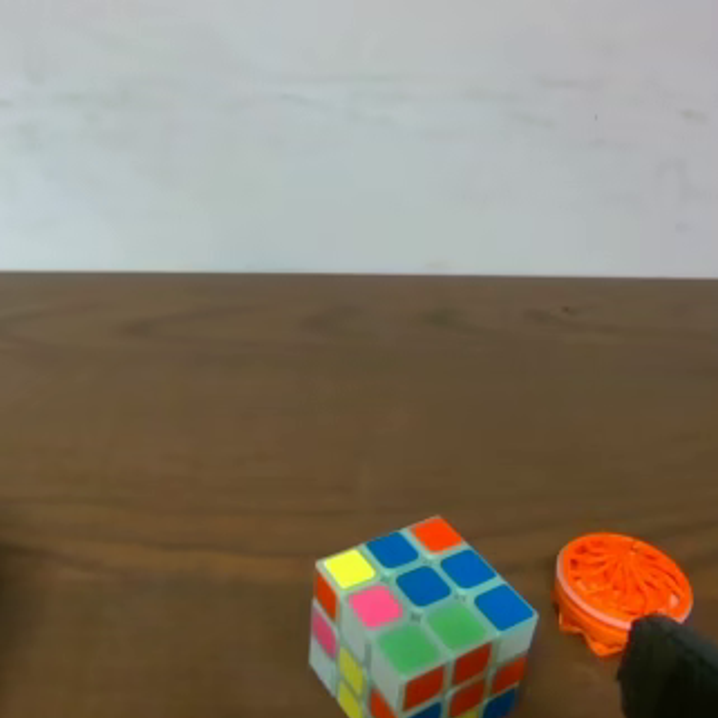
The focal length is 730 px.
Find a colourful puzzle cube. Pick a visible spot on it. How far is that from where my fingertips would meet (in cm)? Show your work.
Where the fingertips would meet: pixel (273, 666), depth ≈ 9.5 cm
Colourful puzzle cube: pixel (423, 625), depth ≈ 23.3 cm
Ahead = object depth - fingertip depth = 23.3 - 9.5 = 13.8 cm
Right of the fingertips ≈ 4.8 cm
Down from the fingertips ≈ 3.8 cm
Distance = sqrt(ahead^2 + right^2 + down^2) = sqrt(13.8^2 + 4.8^2 + 3.8^2) = 15.1 cm
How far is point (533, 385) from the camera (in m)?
0.456
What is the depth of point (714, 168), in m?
0.530
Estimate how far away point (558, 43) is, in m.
0.489
